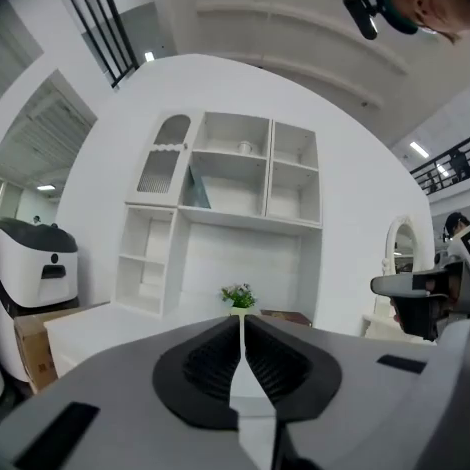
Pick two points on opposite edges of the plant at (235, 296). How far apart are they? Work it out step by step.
Actual size: about 14.4 cm
Opposite edges: (222, 296), (254, 296)
Size in pixels = 254 - 222 = 32 px
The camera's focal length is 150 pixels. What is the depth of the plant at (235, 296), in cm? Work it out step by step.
Depth = focal length * actual size / size in pixels = 150 * 14.4 / 32 = 67.5 cm
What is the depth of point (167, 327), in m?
0.52
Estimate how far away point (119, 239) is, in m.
0.61
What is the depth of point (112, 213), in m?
0.86
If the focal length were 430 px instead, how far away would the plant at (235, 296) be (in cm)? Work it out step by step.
Depth = focal length * actual size / size in pixels = 430 * 14.4 / 32 = 193.5 cm
